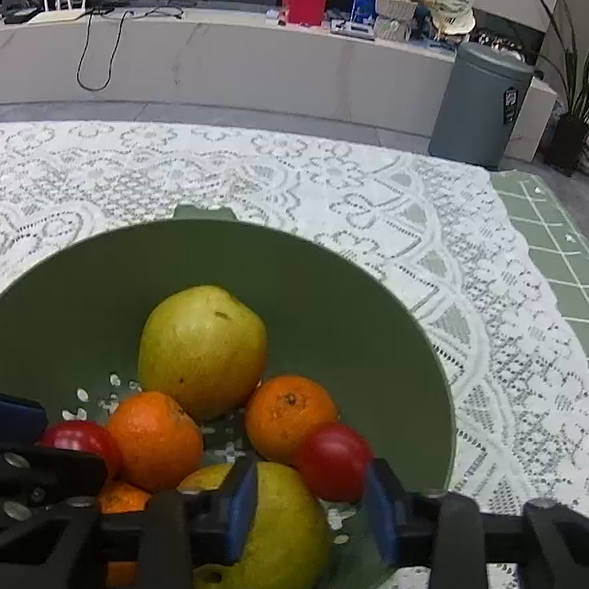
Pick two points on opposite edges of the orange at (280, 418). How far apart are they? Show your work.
Actual size: about 4.3 cm
Edges: (252, 444), (318, 384)
Size in pixels = sqrt((318 - 252)^2 + (444 - 384)^2) = 89 px
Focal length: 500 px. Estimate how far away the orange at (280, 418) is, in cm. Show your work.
Distance = focal length * actual size / size in pixels = 500 * 4.3 / 89 = 24.2 cm
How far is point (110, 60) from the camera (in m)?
1.397
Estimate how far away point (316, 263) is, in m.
0.246
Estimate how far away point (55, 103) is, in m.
1.479
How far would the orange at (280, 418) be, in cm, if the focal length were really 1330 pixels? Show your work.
Distance = focal length * actual size / size in pixels = 1330 * 4.3 / 89 = 64.3 cm
